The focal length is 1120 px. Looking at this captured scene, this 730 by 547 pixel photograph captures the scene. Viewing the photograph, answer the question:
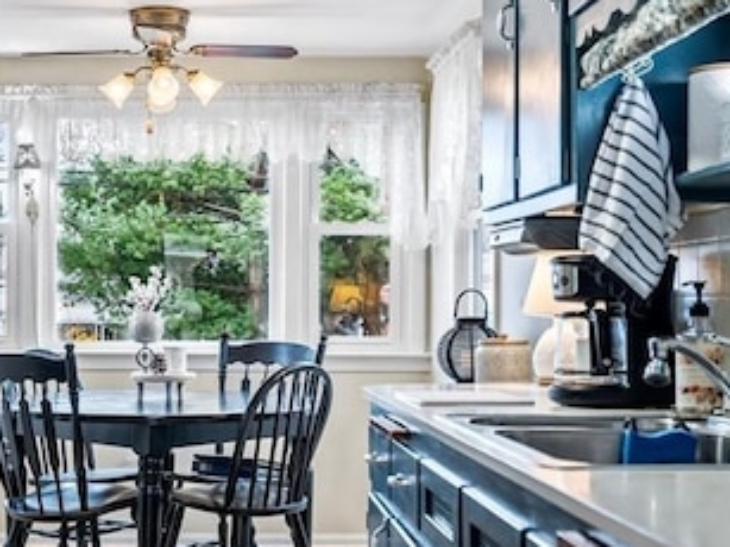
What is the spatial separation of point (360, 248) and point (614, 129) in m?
3.37

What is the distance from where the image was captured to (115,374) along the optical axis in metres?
5.27

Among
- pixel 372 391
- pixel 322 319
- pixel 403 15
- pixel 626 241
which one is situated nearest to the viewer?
pixel 626 241

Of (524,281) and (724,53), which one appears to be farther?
(524,281)

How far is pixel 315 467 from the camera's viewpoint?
17.5 feet

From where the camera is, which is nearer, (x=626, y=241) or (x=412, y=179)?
(x=626, y=241)

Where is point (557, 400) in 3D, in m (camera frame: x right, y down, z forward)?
(0.42, 0.28, 2.53)

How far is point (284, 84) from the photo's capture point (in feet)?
17.6

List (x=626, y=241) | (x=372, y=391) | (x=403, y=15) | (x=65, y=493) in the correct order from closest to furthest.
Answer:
(x=626, y=241) < (x=372, y=391) < (x=65, y=493) < (x=403, y=15)

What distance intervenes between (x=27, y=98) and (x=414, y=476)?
3645mm

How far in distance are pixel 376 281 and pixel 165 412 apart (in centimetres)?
187

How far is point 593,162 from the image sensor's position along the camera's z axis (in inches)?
91.8

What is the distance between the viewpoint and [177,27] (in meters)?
4.36

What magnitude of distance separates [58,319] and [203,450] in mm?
953

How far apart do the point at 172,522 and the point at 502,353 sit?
1.37 m

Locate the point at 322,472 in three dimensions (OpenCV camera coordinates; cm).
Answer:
(-20, 95, 534)

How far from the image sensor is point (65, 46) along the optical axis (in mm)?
4976

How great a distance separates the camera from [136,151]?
17.7ft

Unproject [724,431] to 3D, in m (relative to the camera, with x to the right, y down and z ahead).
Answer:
(0.61, 0.27, 2.01)

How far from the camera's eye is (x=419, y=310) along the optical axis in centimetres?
548

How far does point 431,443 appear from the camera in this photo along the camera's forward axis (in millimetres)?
2223

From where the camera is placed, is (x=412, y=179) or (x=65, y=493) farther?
(x=412, y=179)

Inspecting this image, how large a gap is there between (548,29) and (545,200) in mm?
364
